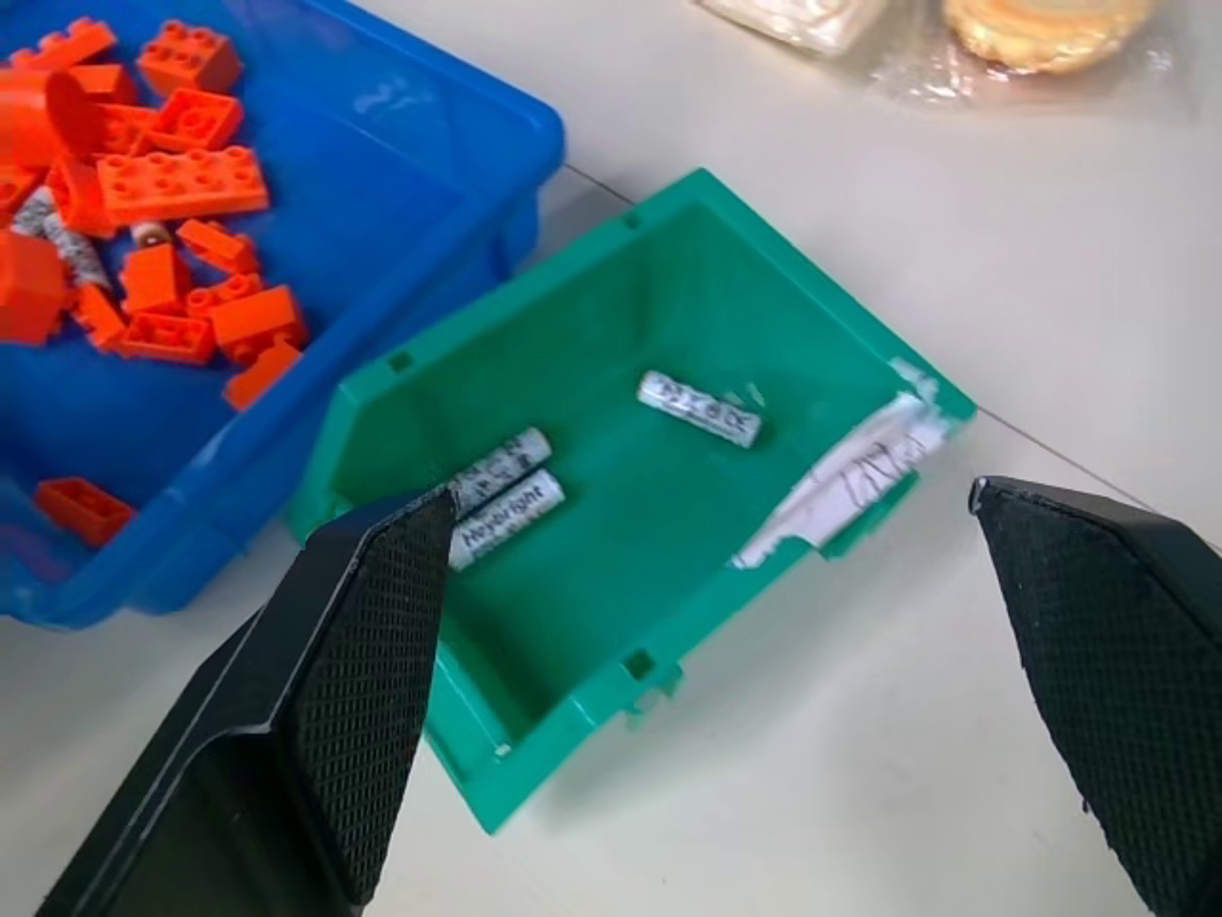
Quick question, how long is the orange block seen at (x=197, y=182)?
approximately 2.5 in
